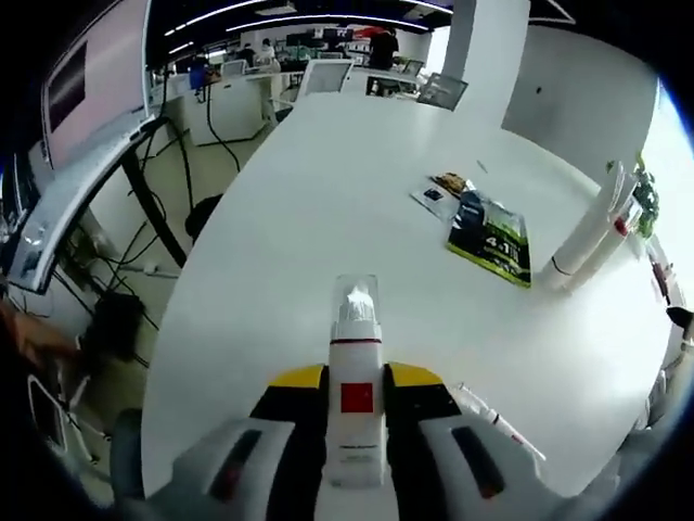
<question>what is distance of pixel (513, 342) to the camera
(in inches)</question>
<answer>6.5 in</answer>
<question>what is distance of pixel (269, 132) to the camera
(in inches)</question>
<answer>88.7 in</answer>
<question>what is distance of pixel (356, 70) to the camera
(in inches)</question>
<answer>70.3 in</answer>
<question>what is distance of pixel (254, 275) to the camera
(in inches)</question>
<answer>7.7 in</answer>
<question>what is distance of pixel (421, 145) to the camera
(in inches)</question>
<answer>16.2 in</answer>
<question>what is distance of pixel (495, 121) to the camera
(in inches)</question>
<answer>79.8 in</answer>
